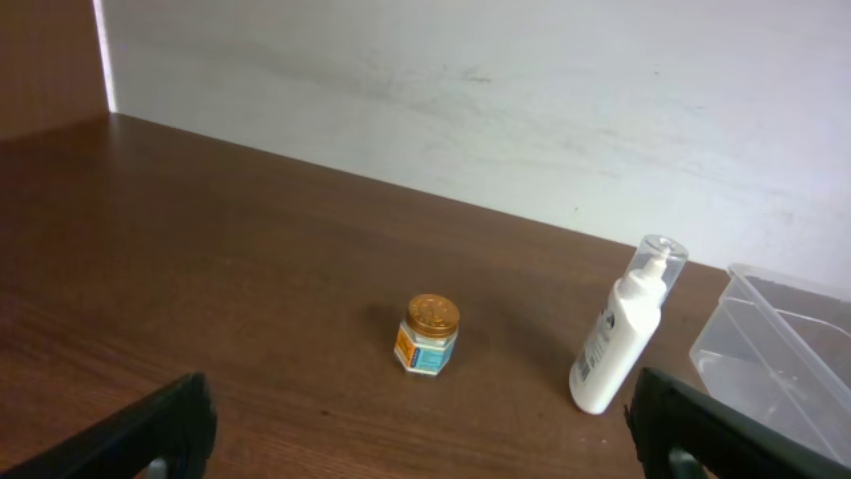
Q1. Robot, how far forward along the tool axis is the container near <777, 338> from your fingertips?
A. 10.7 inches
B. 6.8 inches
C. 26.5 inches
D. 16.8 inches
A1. B

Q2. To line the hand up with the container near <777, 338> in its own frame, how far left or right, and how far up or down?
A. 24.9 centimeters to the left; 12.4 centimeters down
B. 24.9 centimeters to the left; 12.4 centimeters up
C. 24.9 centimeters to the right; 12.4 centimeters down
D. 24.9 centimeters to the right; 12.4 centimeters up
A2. C

